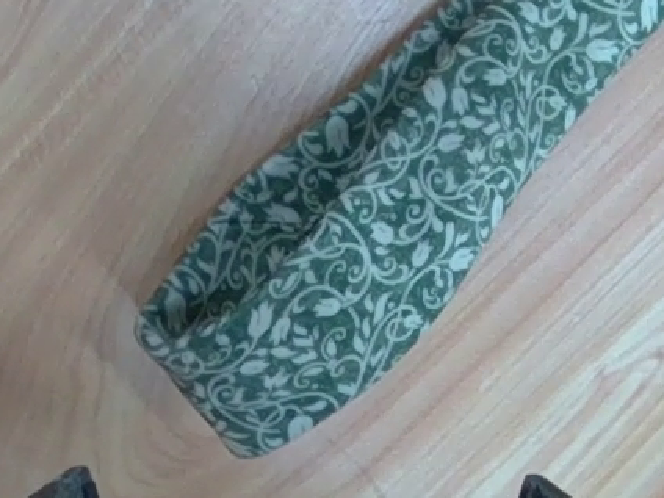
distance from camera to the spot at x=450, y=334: 24.9cm
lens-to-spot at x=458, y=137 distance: 20.7cm
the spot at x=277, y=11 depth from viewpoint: 22.1cm
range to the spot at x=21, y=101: 20.8cm
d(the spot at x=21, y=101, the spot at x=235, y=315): 6.4cm
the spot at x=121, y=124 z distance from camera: 21.5cm
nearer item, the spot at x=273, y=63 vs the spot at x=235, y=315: the spot at x=235, y=315
